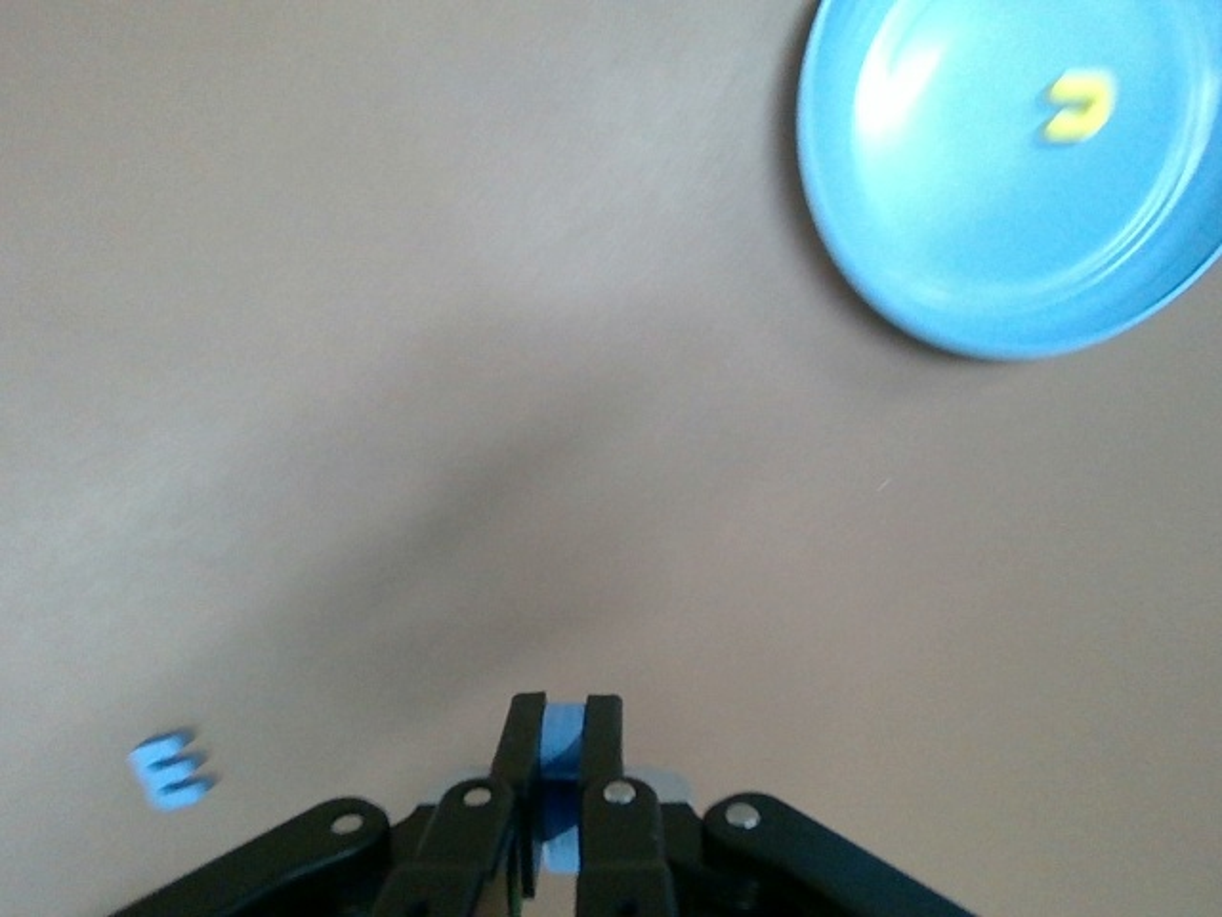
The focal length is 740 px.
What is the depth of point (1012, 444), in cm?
34.7
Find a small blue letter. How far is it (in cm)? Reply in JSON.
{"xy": [556, 755], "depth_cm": 13.7}
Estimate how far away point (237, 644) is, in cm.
35.5
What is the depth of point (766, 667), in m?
0.370
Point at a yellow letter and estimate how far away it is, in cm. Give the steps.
Location: (1083, 106)
Edge pixels: (1074, 142), (1084, 72)
Size in pixels = √((1084 − 1074)² + (142 − 72)²) = 71 px
Real size ≈ 2.8 cm
Depth = focal length × real size / size in pixels = 740 × 2.8 / 71 = 29.2 cm
